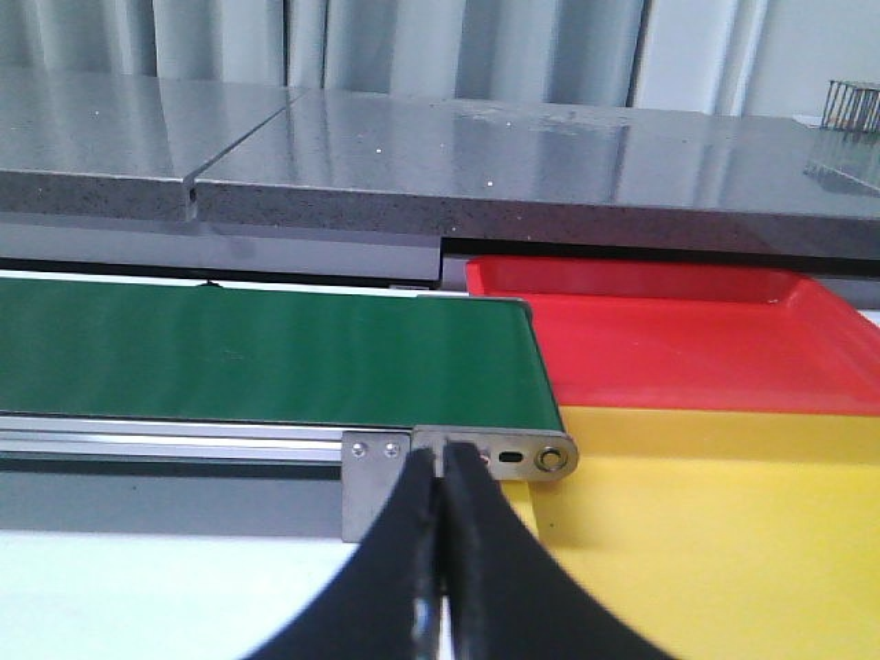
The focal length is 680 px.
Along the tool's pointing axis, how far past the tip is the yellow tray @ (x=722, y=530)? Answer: 20.6 cm
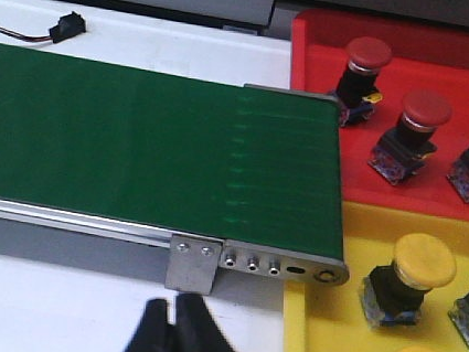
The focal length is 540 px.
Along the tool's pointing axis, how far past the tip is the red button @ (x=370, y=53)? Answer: 37.6 cm
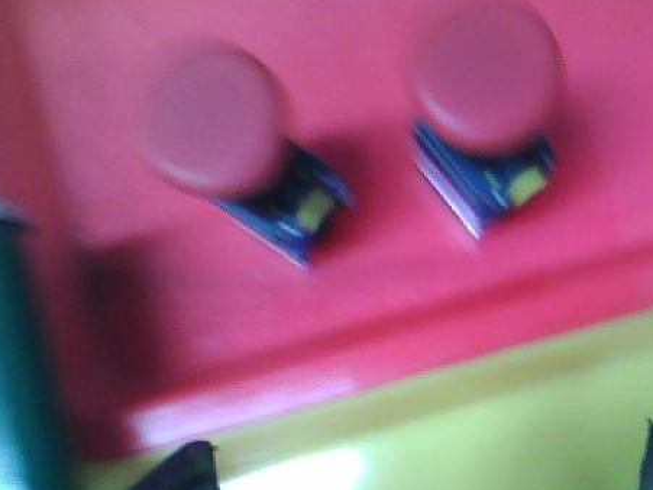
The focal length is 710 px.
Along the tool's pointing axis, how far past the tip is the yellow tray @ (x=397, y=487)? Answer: 10.5 cm
